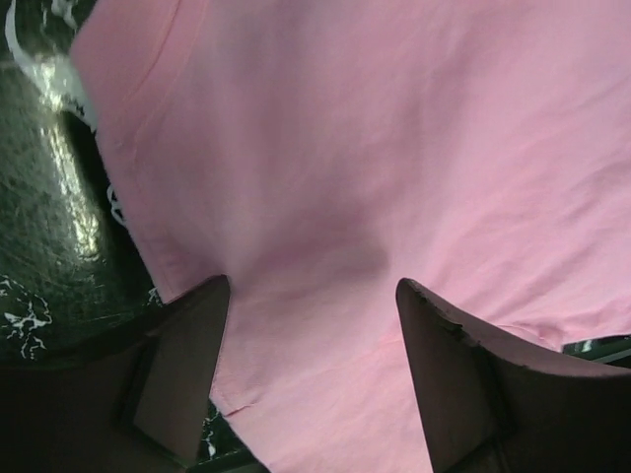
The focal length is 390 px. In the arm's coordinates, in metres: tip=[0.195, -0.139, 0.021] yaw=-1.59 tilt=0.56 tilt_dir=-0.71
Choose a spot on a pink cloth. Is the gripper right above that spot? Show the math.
Pink cloth: at (318, 152)
Going straight down, the gripper lands at: (298, 270)
Error right in the picture ≈ 0.009 m
Error up in the picture ≈ 0.049 m
Picture right, in the arm's axes = (cos(yaw), sin(yaw)) = (cos(-1.59), sin(-1.59)) = (-0.019, -1.000)
Picture up, in the arm's axes = (-sin(yaw), cos(yaw)) = (1.000, -0.019)
Move = error right * picture right + error up * picture up = 0.009 * (-0.019, -1.000) + 0.049 * (1.000, -0.019) = (0.049, -0.010) m
New position = tip + move = (0.195, -0.139) + (0.049, -0.010) = (0.244, -0.149) m
Length of the move = sqrt(0.049^2 + (-0.010)^2) = 0.050 m
Lined up (within 0.02 m)? 0.050 >= 0.02, so no
